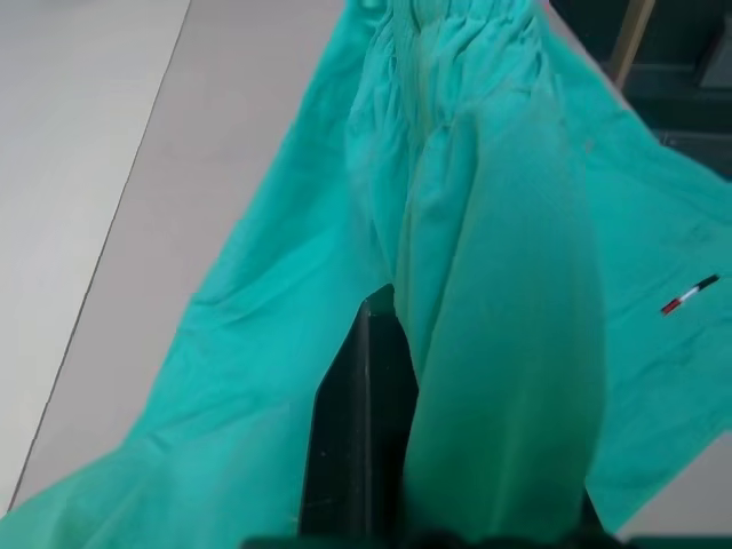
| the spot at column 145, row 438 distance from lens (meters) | 0.195 |
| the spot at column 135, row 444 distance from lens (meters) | 0.196 |
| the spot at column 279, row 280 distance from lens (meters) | 0.226 |
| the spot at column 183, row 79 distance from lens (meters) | 0.406 |
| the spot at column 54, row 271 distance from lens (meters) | 0.281 |
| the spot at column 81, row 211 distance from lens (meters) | 0.312 |
